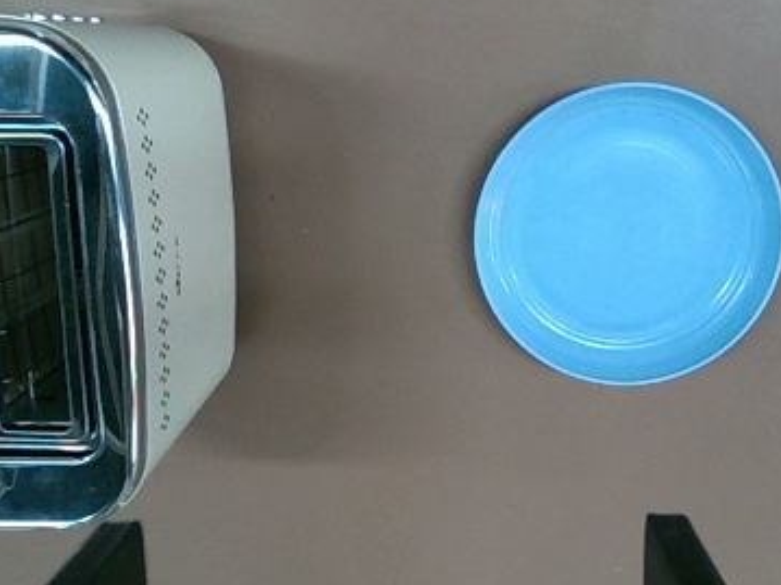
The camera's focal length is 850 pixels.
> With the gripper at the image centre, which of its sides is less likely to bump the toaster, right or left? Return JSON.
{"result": "right"}
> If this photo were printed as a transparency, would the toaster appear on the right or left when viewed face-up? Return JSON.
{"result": "left"}
